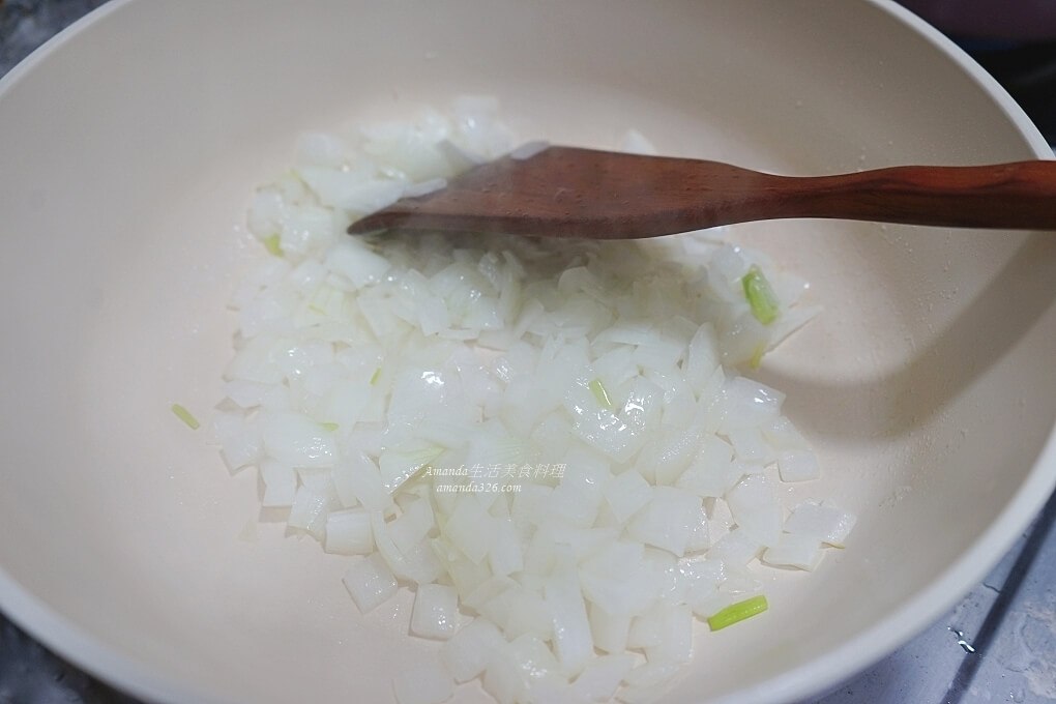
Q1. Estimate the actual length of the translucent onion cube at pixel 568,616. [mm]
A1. 22

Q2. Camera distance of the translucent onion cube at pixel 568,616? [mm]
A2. 195

